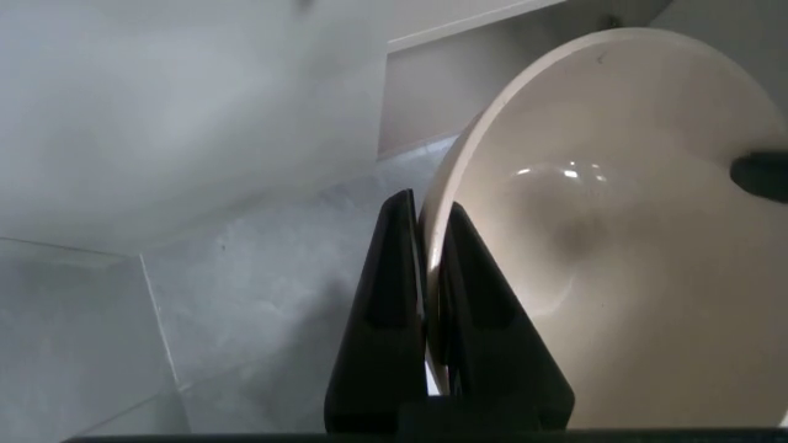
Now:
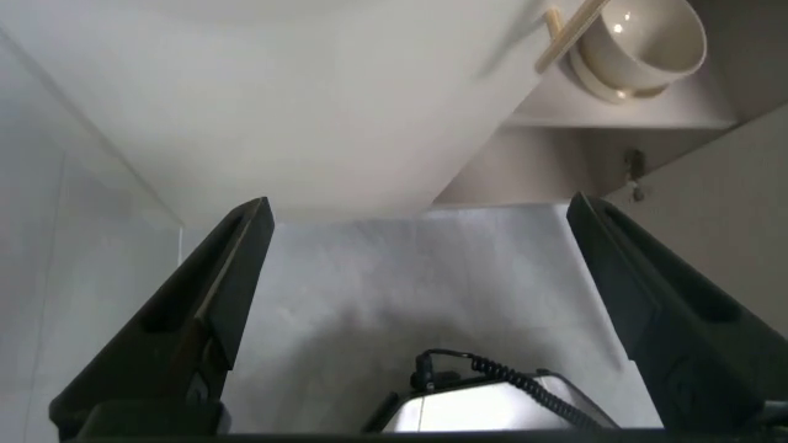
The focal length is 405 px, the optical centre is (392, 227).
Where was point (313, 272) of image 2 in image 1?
[284, 257]
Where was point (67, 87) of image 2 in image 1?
out of view
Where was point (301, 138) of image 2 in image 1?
[140, 152]
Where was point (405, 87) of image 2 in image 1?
[205, 58]
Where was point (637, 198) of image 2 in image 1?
hidden
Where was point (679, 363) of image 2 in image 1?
on the gripper
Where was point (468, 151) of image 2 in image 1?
[371, 93]
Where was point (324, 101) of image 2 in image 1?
[115, 109]
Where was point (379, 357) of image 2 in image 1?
hidden
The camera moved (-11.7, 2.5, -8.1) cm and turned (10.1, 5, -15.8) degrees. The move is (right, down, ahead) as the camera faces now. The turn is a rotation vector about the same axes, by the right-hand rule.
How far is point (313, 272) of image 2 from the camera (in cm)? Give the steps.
Same point in image 1: (284, 257)
Lens distortion: small
Corrected for the turn = (284, 257) rotated by (-10.1, -5, 15.8) degrees = (228, 294)
Disparity in x = 228 − 313 = -85 px
Pixels from centre = 228 − 392 = -164 px
Depth = (focal length × move right − pixels from centre × move ahead) ÷ disparity = (405 × (-11.7) − (-164) × (-8.1)) ÷ (-85) = (-4738.5 − 1328.4) ÷ (-85) = -6066.9 ÷ (-85) = 71.4 cm
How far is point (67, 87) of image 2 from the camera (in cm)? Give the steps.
Same point in image 1: out of view, so can't triangulate
Depth ≈ 25.9 cm
